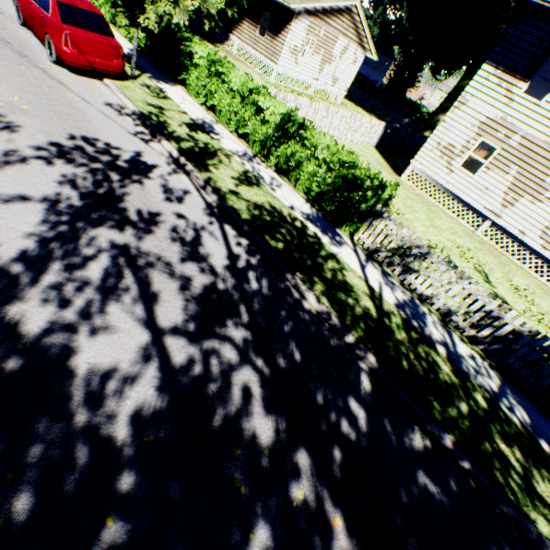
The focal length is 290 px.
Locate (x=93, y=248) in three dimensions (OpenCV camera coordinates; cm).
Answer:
(-296, -43, 480)

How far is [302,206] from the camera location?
354 inches

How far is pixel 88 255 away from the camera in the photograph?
15.3 feet

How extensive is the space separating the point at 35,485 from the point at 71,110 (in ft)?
27.9

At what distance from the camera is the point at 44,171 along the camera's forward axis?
221 inches

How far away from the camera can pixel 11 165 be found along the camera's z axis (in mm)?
5369

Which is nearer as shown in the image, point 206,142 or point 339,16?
point 206,142

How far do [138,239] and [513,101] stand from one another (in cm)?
1697

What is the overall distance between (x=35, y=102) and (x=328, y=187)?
774 cm

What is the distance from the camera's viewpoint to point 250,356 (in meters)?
4.56

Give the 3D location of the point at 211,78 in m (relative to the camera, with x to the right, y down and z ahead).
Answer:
(-2.40, -7.40, 11.29)

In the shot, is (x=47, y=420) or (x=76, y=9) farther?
(x=76, y=9)

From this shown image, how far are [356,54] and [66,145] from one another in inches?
1132

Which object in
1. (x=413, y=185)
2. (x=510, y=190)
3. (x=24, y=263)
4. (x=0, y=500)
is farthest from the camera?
(x=413, y=185)

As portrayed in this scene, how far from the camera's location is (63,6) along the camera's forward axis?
8.65 meters

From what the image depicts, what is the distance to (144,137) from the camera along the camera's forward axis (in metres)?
8.23

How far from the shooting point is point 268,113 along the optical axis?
31.4 ft

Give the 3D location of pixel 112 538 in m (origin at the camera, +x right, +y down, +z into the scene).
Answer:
(-1.45, 2.37, 2.59)

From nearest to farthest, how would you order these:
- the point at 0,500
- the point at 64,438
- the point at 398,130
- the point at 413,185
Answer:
the point at 0,500 < the point at 64,438 < the point at 413,185 < the point at 398,130

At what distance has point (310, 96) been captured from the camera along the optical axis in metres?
25.9

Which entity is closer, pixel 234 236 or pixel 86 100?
pixel 234 236

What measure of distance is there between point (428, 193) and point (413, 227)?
24.4 feet

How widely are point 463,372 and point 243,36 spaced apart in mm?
27932
